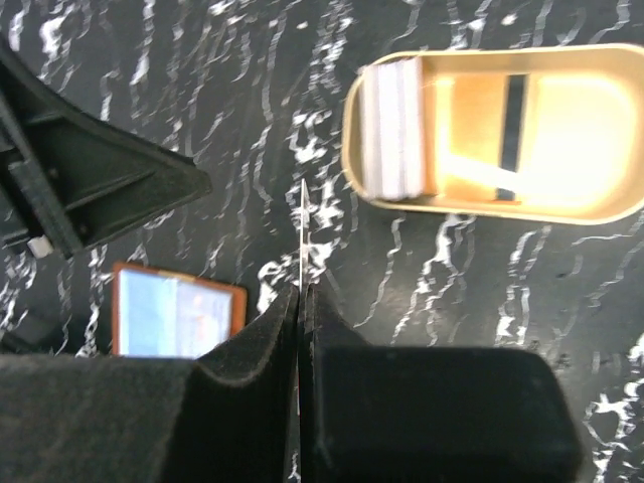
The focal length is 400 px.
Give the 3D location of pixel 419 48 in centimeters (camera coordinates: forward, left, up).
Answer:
(29.3, -7.2, 14.6)

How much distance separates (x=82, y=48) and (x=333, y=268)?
34.3 centimetres

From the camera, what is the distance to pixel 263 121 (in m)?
0.342

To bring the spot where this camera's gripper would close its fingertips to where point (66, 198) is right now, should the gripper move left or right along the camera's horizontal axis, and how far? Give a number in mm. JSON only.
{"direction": "left", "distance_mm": 114}

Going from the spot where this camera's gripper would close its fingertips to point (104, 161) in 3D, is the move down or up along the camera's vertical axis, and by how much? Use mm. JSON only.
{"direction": "up", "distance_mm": 58}

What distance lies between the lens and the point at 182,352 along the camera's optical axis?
38.9 centimetres

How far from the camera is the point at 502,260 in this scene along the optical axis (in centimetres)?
29.0

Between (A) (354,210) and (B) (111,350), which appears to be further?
(B) (111,350)

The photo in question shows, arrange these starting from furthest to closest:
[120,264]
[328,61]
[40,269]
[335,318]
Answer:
[40,269], [120,264], [328,61], [335,318]

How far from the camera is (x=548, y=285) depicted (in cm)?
28.2

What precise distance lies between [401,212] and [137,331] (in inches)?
11.62

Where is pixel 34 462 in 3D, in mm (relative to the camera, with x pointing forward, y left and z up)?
(28, 21, -16)

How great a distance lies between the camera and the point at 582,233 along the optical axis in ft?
0.890

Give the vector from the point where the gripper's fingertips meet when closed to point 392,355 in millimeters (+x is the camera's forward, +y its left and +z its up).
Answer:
(-115, -14, 7)

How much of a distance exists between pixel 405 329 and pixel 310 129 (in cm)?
18.2

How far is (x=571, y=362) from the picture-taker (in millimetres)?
283

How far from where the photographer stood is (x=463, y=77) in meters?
0.280

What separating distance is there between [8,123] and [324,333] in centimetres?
16.4

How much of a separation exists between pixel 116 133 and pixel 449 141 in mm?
217

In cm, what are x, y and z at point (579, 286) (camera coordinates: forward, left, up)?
(27.6, -18.0, -2.9)

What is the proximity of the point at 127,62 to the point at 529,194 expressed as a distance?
0.380 m

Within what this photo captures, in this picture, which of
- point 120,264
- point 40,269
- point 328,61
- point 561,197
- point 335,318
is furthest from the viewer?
point 40,269

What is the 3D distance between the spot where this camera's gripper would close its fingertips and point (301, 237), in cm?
18.5

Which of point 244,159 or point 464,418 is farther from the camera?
point 244,159

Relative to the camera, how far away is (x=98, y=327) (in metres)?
0.437

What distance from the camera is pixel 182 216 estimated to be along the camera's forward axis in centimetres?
38.1

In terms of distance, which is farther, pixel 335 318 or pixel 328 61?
pixel 328 61
